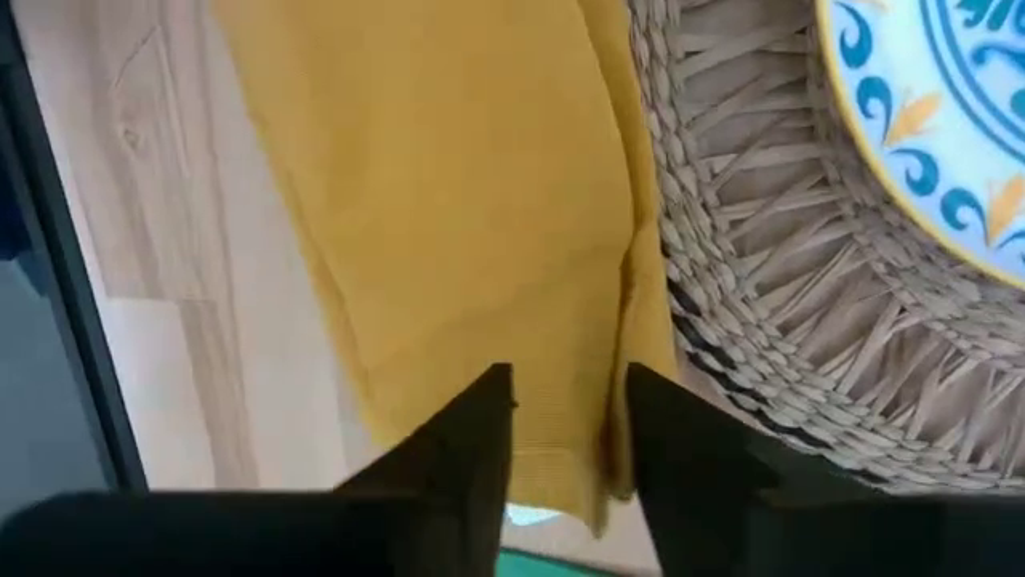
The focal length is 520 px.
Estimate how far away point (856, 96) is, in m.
0.13
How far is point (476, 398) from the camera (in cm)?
8.5
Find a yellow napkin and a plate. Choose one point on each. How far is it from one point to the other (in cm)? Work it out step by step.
Yellow napkin: pixel (446, 111), depth ≈ 14.9 cm
Plate: pixel (923, 55), depth ≈ 13.2 cm
Gap across the image ≈ 12.5 cm
Depth gap = 14.9 - 13.2 = 1.7 cm
Distance = √(gap across the image² + depth gap²) = √(12.5² + 1.7²) = 12.6 cm
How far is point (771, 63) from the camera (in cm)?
14.8
